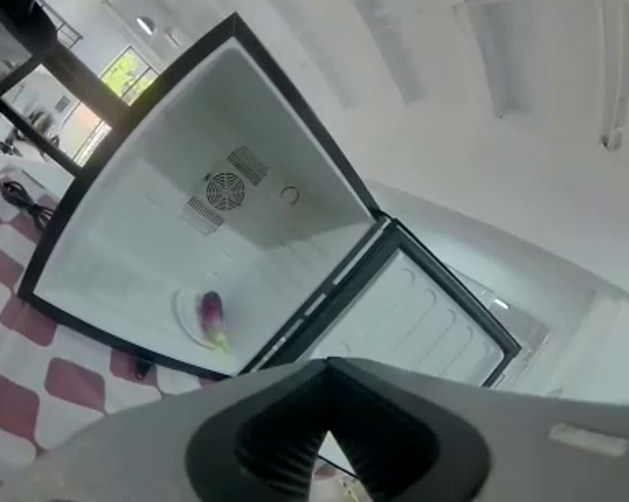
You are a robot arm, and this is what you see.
If I'm looking through this camera, how far away is pixel (217, 192)? Roughly is fine. Tell me briefly. -> Around 0.51 meters.
Camera-to-pixel (494, 329) range? Roughly is fine. Tell me briefly. -> Roughly 0.44 meters from the viewpoint.
Estimate depth: the eggplant at (213, 312). Roughly is fine. Tell me briefly. -> About 0.52 meters.
Please determine whether pixel (240, 68) is closer to the camera than pixel (175, 374). -> Yes.
Pixel (114, 251) closer than pixel (375, 22)? -> Yes.
